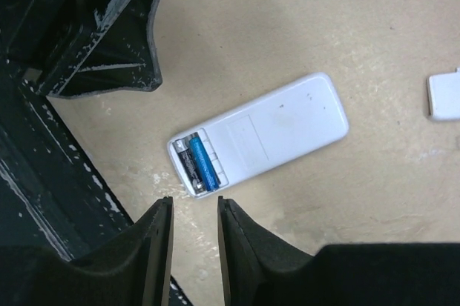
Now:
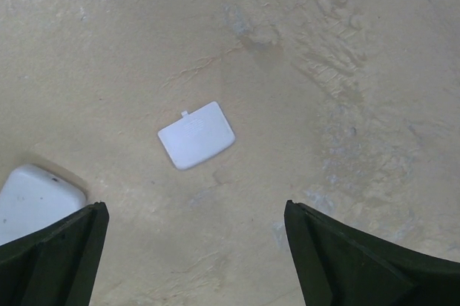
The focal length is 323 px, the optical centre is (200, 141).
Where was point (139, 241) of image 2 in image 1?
[356, 174]
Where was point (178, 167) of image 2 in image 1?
[434, 115]
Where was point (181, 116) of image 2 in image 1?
[455, 71]
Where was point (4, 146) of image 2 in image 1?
[287, 37]
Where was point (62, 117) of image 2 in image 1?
[350, 31]
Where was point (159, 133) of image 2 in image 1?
[430, 78]
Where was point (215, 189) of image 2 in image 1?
[451, 152]
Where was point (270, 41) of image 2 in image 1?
out of view
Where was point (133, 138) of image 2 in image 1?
[402, 75]
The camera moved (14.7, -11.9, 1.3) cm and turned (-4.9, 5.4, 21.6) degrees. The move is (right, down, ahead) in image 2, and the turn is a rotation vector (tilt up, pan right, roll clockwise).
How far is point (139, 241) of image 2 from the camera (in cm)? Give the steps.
In image 1: (356, 174)
Lens distortion: small
With the camera's turn undone = (356, 174) rotated by (4.9, -5.4, -21.6) degrees = (317, 94)
Shift in x = 317 - 139 = 178 px
Pixels from centre = 317 - 200 = 117 px
Depth = (focal length * move right - pixels from centre * move ahead) / shift = (323 * 14.7 - 117 * 1.3) / 178 = (4748.1 - 152.1) / 178 = 4596 / 178 = 25.8 cm
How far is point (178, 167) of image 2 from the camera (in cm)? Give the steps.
In image 1: (434, 115)
Lens distortion: small
With the camera's turn undone = (434, 115) rotated by (4.9, -5.4, -21.6) degrees = (366, 14)
Shift in x = 366 - 178 = 188 px
Pixels from centre = 366 - 200 = 166 px
Depth = (focal length * move right - pixels from centre * move ahead) / shift = (323 * 14.7 - 166 * 1.3) / 188 = (4748.1 - 215.8) / 188 = 4532.3 / 188 = 24.1 cm
